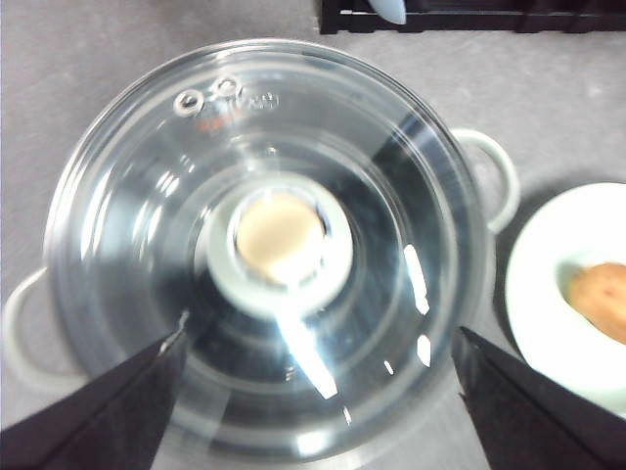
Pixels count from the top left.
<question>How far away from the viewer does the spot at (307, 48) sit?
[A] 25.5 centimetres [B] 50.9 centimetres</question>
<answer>[A] 25.5 centimetres</answer>
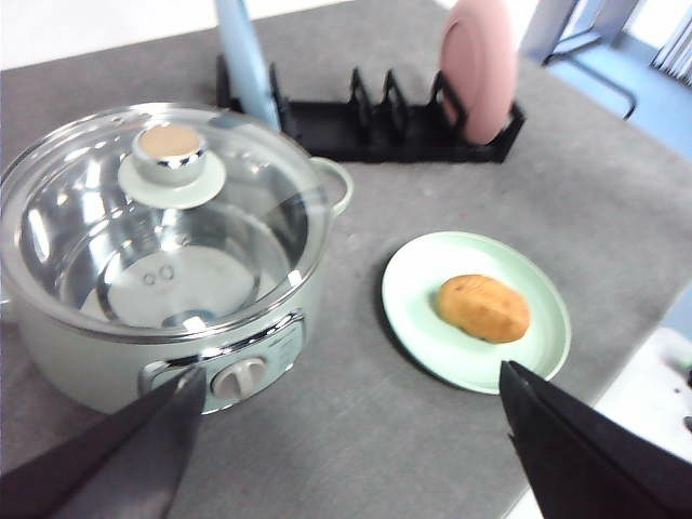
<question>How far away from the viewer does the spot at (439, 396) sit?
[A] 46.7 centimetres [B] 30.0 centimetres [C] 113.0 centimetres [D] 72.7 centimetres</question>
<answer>[A] 46.7 centimetres</answer>
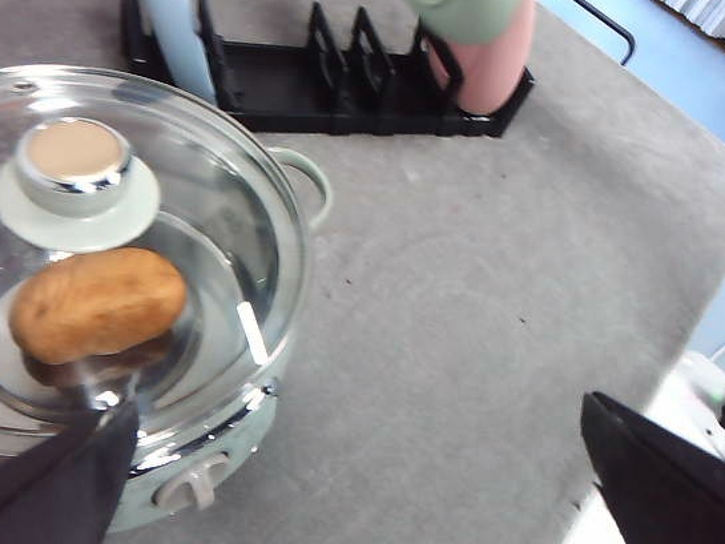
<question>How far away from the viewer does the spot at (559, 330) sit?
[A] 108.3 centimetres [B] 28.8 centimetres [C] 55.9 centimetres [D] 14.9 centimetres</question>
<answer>[C] 55.9 centimetres</answer>
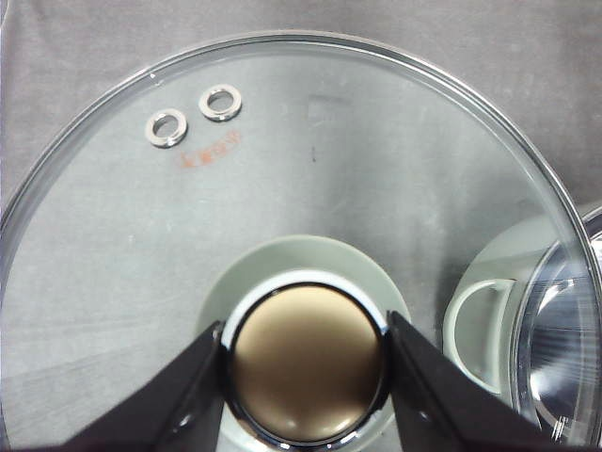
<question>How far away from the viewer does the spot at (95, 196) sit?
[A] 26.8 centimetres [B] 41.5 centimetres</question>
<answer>[B] 41.5 centimetres</answer>
